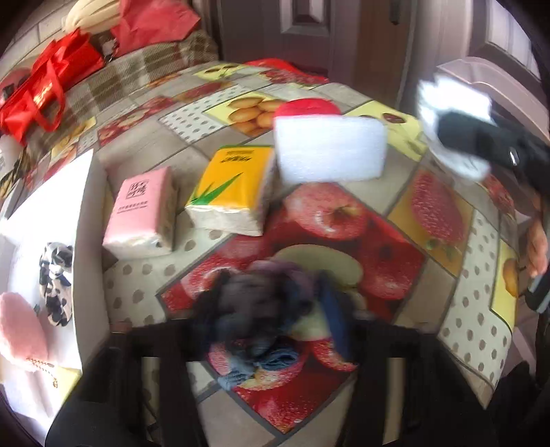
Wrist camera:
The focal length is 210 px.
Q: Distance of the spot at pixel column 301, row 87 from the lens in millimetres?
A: 307
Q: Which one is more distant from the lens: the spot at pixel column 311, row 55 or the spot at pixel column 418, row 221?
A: spot at pixel column 311, row 55
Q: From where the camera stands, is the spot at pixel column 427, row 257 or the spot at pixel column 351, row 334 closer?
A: spot at pixel column 351, row 334
